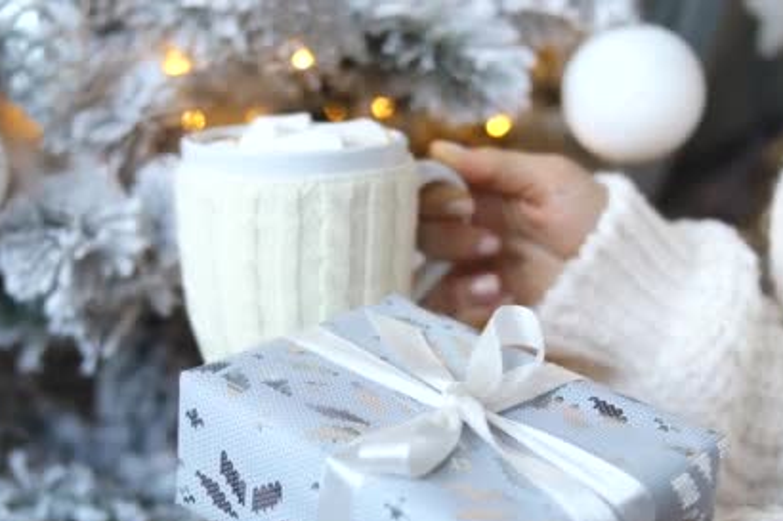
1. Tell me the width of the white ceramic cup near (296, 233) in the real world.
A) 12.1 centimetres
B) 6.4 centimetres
A
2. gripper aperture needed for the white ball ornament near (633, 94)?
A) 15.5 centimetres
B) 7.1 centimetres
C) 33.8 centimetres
B
